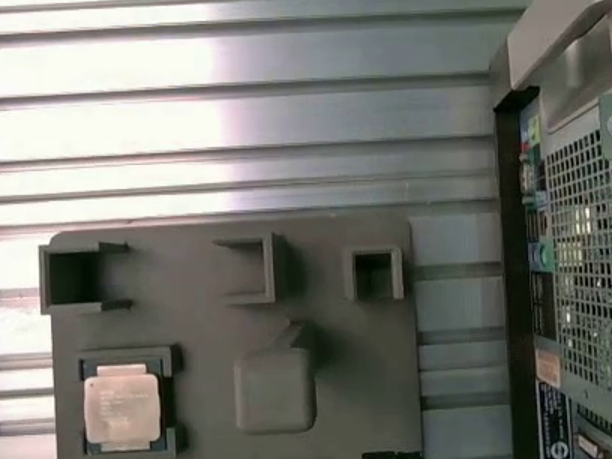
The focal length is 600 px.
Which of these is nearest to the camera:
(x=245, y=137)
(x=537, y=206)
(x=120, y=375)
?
(x=537, y=206)

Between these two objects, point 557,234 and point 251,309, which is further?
point 251,309

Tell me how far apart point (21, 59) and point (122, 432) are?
0.24 metres

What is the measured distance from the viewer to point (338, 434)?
0.35m

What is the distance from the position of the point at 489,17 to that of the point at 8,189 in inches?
12.55

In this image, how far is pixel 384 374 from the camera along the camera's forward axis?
35.5cm

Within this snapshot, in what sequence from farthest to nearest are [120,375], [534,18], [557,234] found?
[120,375]
[557,234]
[534,18]

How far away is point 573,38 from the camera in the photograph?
0.23 m

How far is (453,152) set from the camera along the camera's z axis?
36.5 cm

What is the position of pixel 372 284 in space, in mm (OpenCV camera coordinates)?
(40, 32, 348)

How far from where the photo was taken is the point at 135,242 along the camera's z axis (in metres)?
0.37

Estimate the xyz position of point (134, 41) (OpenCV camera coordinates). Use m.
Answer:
(-0.106, -0.117, 0.383)

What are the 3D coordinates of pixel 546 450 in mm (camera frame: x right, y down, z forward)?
(141, 130, 334)

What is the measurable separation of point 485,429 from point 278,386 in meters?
0.19

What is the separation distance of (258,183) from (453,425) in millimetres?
191

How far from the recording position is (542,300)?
0.32 metres

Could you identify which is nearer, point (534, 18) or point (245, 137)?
point (534, 18)

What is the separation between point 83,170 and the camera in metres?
0.38

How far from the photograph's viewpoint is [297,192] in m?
0.37

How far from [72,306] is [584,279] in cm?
26.3

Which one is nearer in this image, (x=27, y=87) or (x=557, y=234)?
(x=557, y=234)

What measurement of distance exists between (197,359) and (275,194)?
0.11 m

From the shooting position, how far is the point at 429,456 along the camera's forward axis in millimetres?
355
